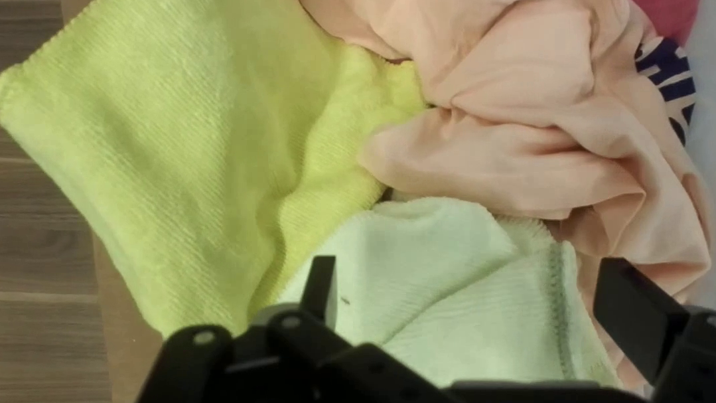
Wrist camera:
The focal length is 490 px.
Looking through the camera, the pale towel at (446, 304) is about 0.184 meters away.
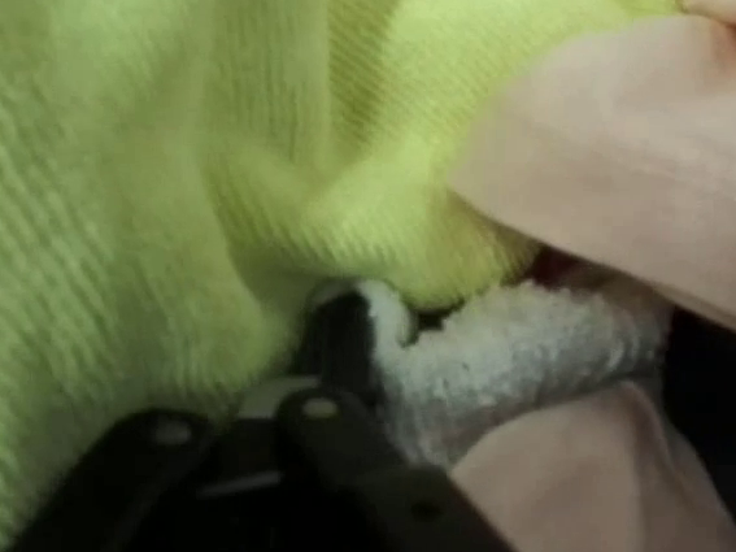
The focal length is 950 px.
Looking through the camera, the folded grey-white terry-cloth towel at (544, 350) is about 0.136 meters away.
